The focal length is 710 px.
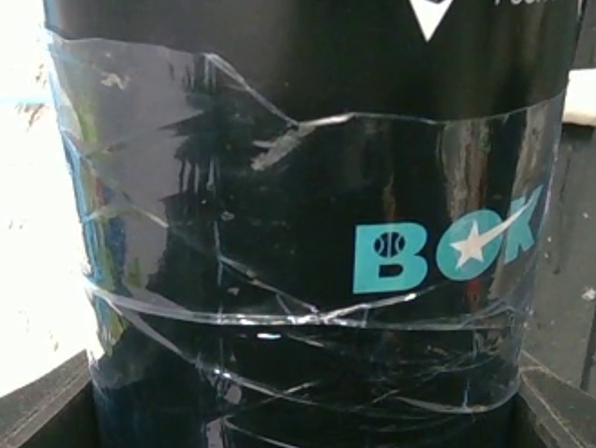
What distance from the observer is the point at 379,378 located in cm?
7.8

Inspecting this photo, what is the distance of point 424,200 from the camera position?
0.070 meters

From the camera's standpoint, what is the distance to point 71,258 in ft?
1.260

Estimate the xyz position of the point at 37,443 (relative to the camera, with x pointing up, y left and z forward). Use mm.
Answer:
(-28, 33, 90)

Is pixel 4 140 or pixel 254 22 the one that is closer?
pixel 254 22

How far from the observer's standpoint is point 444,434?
0.276ft

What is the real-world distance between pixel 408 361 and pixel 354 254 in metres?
0.015

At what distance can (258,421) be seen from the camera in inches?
3.13

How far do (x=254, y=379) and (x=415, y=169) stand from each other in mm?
29

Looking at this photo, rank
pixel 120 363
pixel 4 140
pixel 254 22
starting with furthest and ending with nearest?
pixel 4 140
pixel 120 363
pixel 254 22

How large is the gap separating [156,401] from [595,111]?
0.342m

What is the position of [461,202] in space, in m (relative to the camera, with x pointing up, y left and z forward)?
(0.002, -0.017, 0.072)

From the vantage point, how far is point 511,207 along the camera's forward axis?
7.7 cm

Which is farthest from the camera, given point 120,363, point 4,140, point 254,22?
point 4,140

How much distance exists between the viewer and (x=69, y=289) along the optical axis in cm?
37.8

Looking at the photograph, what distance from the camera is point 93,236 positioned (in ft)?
0.273

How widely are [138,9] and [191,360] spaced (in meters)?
0.037

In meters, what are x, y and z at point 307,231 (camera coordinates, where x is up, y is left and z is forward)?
(-0.001, -0.001, 0.070)

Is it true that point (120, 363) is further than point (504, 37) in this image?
Yes

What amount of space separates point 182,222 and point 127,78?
1.5 cm

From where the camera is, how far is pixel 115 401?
9.4 centimetres

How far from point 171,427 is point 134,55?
1.71 inches
